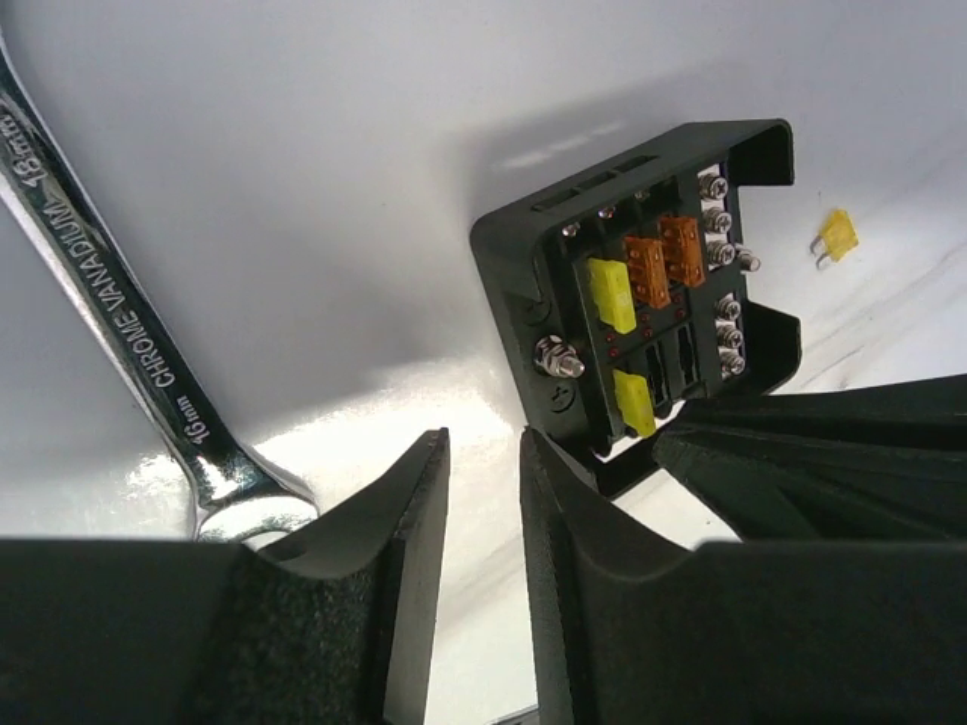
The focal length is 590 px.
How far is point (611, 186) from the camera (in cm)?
15.1
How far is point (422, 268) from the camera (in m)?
0.160
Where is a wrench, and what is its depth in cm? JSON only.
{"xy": [244, 502], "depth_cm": 15.4}
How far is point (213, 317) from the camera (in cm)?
14.0
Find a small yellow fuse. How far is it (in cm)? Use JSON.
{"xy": [837, 237], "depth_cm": 23.5}
